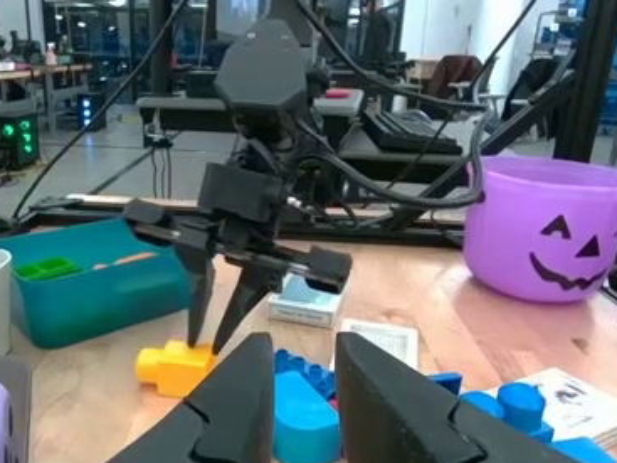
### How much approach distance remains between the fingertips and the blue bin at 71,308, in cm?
About 31.4 cm.

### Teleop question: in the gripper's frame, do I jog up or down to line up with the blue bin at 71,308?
You'd move down.

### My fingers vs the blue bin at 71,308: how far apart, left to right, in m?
Maybe 0.160 m left.

